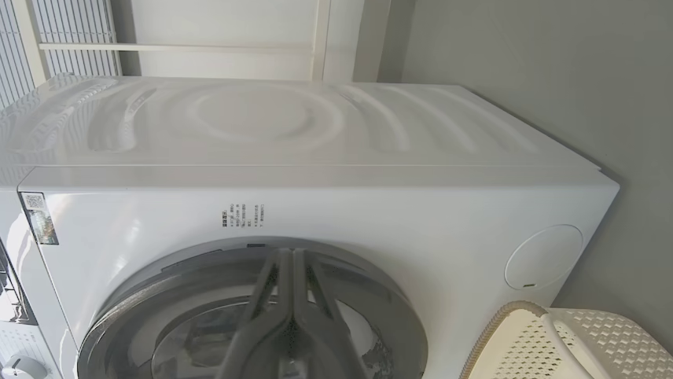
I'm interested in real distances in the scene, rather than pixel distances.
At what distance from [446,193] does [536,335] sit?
0.867ft

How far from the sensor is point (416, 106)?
0.563 meters

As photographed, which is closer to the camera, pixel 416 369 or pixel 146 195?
pixel 146 195

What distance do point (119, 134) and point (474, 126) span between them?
44.1cm

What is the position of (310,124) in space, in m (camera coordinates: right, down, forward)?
(-0.035, -0.081, 0.483)

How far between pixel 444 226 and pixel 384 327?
0.463 ft

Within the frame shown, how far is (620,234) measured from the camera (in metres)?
0.486

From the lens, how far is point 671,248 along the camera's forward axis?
43.4 cm

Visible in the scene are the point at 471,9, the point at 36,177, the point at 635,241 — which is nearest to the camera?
the point at 36,177

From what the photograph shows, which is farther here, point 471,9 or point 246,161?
point 471,9

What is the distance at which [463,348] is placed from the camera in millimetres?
588

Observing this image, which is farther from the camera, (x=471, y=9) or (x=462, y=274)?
(x=471, y=9)

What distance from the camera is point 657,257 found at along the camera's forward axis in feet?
1.466

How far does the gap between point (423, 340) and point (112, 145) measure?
441mm

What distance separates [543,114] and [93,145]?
599 millimetres

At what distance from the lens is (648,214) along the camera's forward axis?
1.507ft

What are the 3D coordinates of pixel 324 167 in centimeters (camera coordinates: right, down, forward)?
(-1.6, -2.2, 41.2)

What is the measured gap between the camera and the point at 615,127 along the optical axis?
499mm

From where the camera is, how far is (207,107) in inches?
19.18

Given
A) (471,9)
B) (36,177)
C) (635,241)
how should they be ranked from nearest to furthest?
(36,177) < (635,241) < (471,9)

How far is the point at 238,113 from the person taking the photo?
484 millimetres

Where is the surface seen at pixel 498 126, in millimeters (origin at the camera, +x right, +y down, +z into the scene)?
(209, -82, 541)

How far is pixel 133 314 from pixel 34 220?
0.466 feet
